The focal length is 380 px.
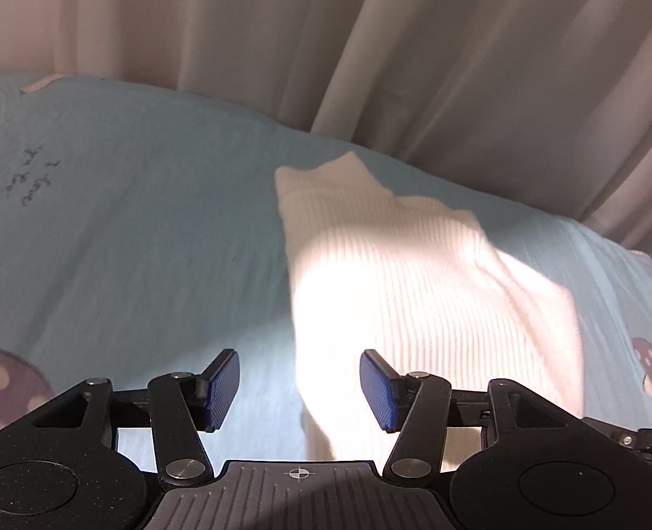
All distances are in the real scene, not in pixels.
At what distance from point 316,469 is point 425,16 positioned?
0.433 m

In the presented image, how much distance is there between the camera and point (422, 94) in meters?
0.428

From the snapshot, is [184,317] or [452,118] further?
[452,118]

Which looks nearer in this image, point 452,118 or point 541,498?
point 541,498

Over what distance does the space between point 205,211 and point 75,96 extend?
245 mm

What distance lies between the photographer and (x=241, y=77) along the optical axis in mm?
400

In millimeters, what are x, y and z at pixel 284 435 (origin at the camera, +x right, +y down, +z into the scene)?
(-21, 90, 187)

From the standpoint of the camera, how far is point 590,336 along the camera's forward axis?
11.98 inches

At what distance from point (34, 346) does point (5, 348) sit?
0.020 metres

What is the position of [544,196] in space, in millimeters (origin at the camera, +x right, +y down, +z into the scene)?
(344, -106, 522)

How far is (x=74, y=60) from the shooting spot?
35.1 centimetres

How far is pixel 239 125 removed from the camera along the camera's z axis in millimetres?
361

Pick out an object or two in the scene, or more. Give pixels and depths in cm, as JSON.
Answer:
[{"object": "white ribbed sweater", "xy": [425, 285], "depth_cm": 21.3}, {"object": "pale blue bedsheet", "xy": [117, 245], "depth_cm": 23.2}, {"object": "curtain", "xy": [348, 29], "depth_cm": 36.0}]

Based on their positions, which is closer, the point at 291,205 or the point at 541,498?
the point at 541,498

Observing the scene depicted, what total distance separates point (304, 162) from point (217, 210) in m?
0.112

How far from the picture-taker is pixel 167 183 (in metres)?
0.283

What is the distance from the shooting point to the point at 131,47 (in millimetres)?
363

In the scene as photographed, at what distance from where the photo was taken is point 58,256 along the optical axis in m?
0.211
